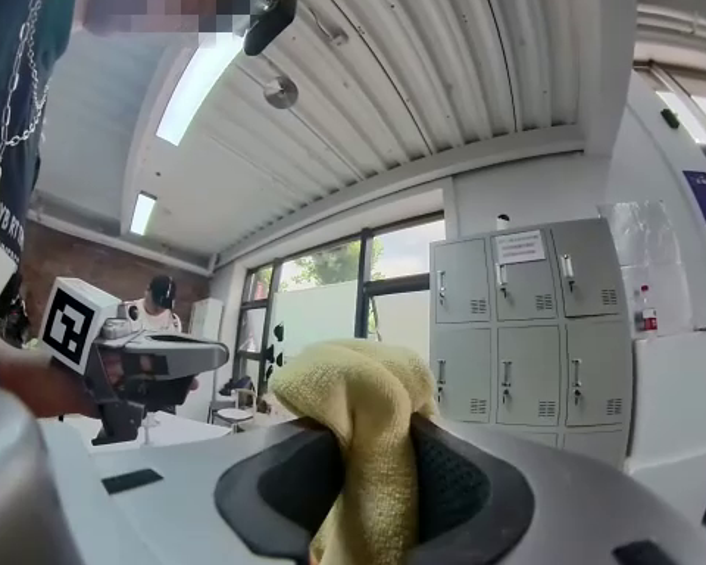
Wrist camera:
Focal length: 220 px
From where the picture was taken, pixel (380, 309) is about 221.0 centimetres away.
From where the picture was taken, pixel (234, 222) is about 319.5 centimetres away.
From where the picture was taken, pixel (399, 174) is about 192.5 centimetres away.
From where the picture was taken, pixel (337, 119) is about 159.1 centimetres away.
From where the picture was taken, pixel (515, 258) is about 86.7 centimetres away.
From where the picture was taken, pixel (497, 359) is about 79.3 centimetres away.
